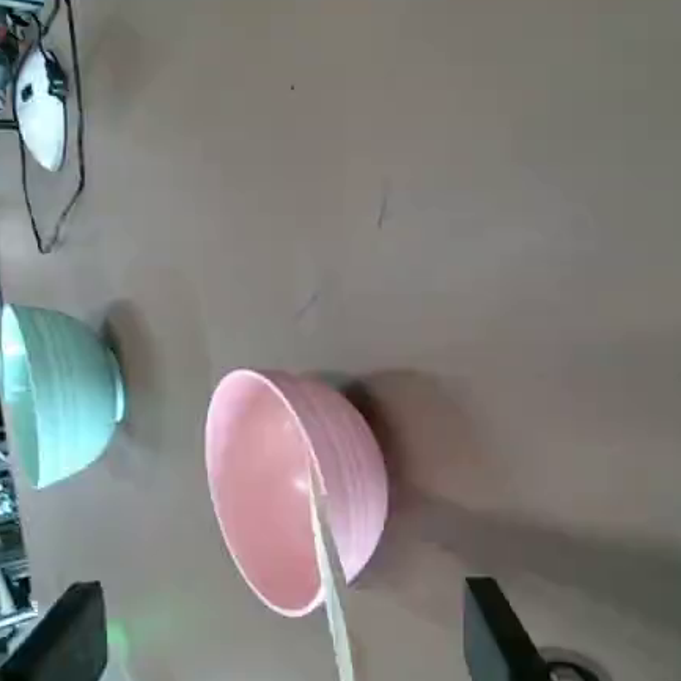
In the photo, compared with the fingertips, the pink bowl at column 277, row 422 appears higher.
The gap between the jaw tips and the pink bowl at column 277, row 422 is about 18.6 centimeters.
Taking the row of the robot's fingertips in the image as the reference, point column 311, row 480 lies above it.
